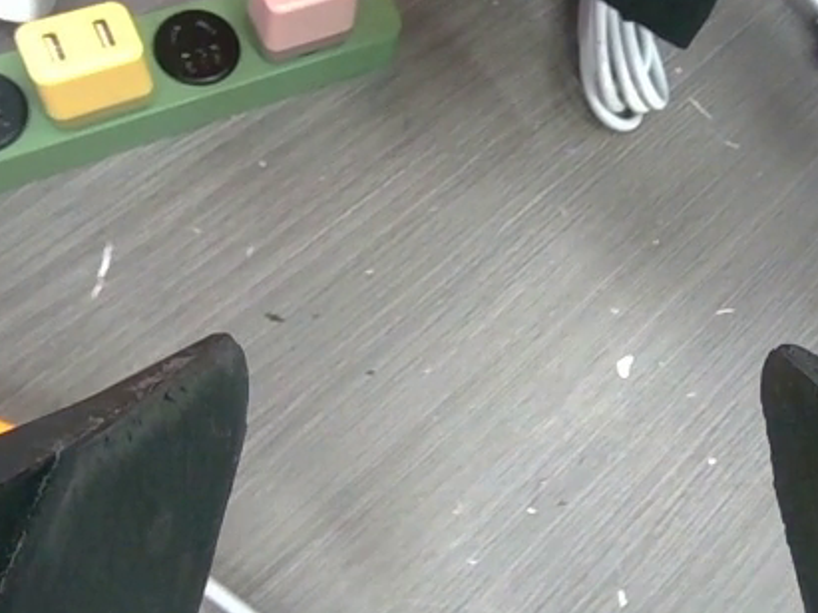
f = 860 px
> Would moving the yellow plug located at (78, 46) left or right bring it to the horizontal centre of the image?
Right
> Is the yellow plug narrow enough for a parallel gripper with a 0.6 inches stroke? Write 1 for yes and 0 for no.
0
